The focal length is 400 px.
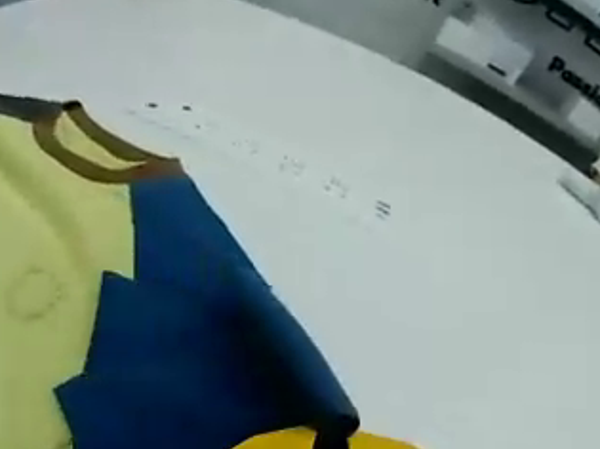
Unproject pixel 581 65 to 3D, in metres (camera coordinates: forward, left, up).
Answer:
(1.873, -1.693, 1.003)

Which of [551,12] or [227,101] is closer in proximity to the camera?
[227,101]

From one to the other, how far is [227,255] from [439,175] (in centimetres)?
28.4

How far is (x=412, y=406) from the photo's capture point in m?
0.197

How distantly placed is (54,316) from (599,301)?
0.492m

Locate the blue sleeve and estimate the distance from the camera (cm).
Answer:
(189,358), 16.2 cm

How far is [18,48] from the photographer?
0.366m

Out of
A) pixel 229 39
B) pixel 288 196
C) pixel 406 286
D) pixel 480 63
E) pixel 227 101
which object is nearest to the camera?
pixel 406 286

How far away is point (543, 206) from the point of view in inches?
19.32

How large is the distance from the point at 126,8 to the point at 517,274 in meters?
0.695

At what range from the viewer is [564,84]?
77.68 inches

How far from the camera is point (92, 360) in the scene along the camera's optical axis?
0.156 meters

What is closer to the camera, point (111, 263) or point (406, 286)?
point (111, 263)

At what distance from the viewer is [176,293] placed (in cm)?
19.5

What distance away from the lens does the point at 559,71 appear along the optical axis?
195.0 centimetres

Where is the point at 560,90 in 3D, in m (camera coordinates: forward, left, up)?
(1.997, -1.582, 0.852)

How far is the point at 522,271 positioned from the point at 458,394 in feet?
0.607

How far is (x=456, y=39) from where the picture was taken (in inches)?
63.41

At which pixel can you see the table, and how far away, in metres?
[490,320], 0.271 metres
